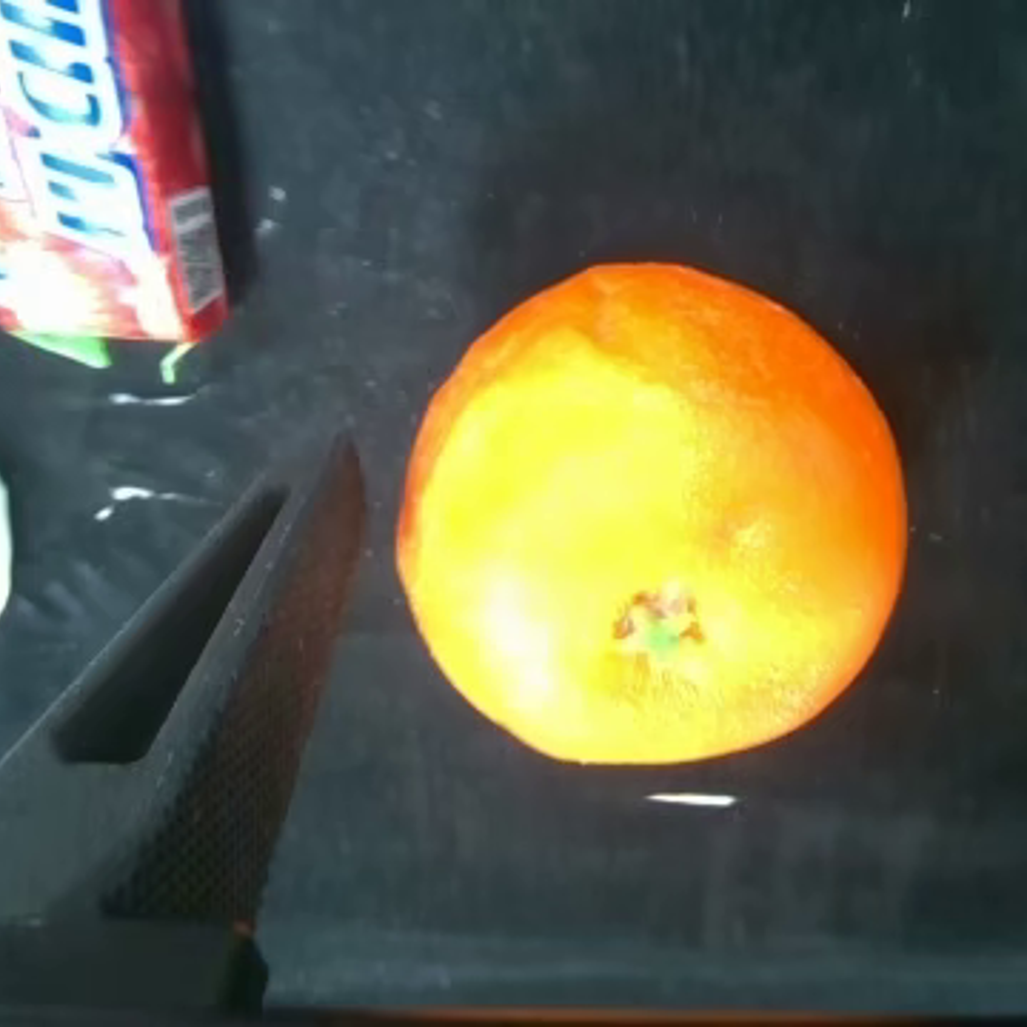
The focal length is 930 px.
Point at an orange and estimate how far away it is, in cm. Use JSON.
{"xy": [654, 514], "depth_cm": 11.2}
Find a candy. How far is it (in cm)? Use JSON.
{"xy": [69, 158], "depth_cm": 12.1}
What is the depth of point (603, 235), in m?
0.14
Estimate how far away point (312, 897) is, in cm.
22.8
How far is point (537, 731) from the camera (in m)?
0.13
